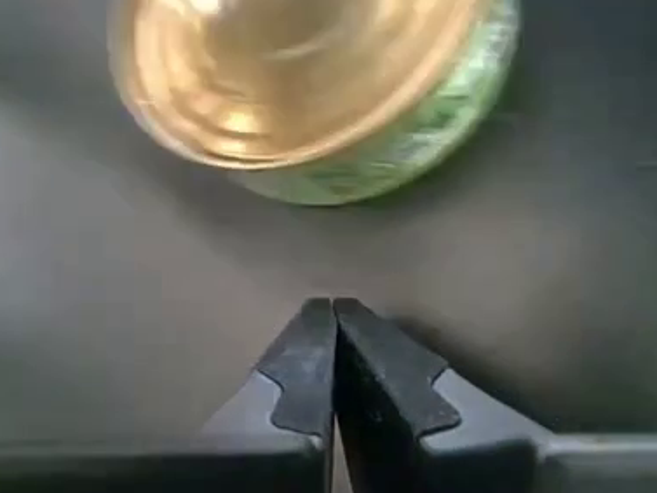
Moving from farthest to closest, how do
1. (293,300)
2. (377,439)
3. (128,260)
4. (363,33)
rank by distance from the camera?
(128,260) → (293,300) → (363,33) → (377,439)

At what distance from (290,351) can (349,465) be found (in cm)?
2.5

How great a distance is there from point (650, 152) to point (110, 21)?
0.164 m

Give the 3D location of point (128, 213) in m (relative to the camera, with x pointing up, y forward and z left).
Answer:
(0.010, 0.164, 0.060)

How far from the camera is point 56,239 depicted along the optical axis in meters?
0.174

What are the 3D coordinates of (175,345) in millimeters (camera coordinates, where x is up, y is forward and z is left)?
(-26, 149, 41)

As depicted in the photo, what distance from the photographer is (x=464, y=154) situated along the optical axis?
5.02 inches

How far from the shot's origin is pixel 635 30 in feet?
0.388

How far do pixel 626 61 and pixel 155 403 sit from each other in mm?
136

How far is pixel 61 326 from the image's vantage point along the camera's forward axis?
166 millimetres

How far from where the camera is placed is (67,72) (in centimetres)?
18.8

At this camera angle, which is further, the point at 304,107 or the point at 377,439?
the point at 304,107

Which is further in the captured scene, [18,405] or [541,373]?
[18,405]

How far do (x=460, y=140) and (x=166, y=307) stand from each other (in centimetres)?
8.8

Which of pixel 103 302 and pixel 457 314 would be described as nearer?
pixel 457 314

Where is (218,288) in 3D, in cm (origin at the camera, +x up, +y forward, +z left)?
(-1.1, 14.7, 2.9)

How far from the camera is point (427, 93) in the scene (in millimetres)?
100

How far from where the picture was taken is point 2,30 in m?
0.209

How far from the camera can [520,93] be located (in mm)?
125

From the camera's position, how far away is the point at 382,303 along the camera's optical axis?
0.422 ft

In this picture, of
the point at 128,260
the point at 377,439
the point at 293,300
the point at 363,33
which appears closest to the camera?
the point at 377,439

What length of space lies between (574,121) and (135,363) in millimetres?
124

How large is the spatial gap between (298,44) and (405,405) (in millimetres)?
71
